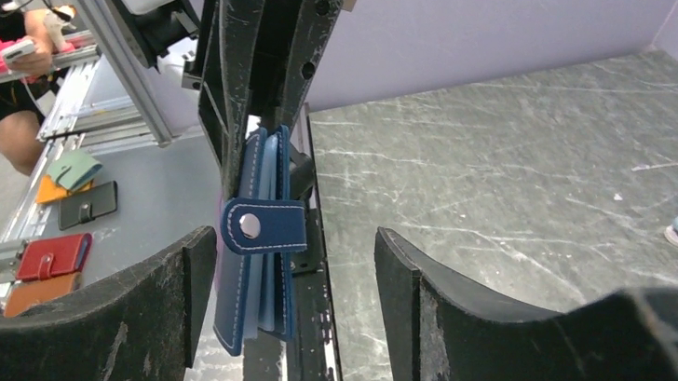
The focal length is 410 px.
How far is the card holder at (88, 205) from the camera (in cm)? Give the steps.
Actual size ≈ 11.5 cm
Edges: (57, 216), (118, 194)
Apparent size = √((118 − 57)² + (216 − 194)²) = 65 px
Distance = focal length × actual size ÷ apparent size = 410 × 11.5 ÷ 65 = 72.5 cm
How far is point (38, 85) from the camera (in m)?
1.179
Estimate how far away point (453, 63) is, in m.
0.797
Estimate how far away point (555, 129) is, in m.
0.690
